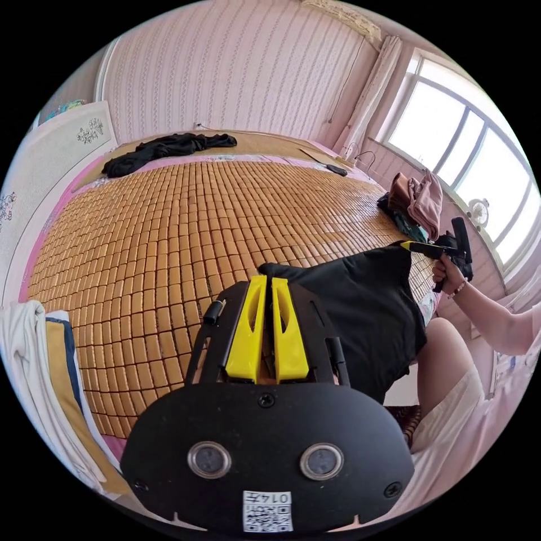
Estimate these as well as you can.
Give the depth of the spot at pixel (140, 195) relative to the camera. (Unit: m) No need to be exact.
~0.39 metres
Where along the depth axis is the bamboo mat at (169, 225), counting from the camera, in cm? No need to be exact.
~34 centimetres
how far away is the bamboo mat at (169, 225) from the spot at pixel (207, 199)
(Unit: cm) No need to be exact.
~15 centimetres
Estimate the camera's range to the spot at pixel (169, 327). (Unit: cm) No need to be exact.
~22 centimetres
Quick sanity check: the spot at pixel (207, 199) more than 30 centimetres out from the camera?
yes
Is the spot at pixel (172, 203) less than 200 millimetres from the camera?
no
